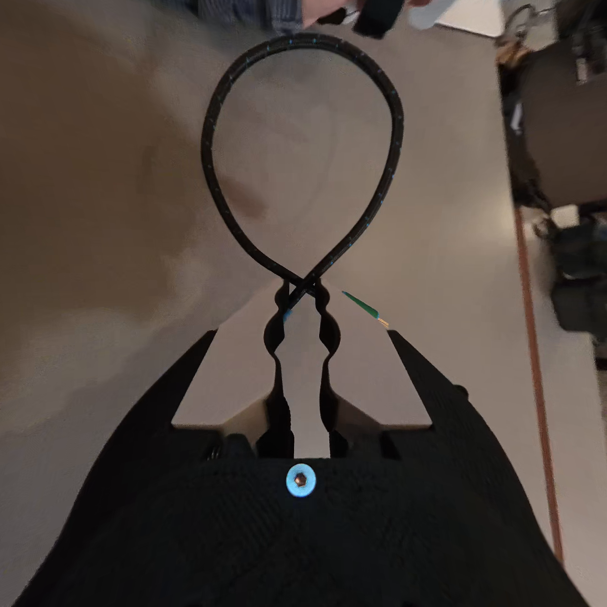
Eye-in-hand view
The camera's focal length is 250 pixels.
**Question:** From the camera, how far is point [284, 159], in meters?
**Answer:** 0.230 m.

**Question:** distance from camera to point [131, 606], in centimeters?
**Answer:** 3.7 cm.

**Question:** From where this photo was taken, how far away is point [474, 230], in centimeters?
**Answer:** 32.5 cm.

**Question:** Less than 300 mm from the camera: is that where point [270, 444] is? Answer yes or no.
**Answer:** Yes.

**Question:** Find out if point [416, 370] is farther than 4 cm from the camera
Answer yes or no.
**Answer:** Yes.

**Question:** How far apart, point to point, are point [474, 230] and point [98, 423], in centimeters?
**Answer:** 42.3 cm.

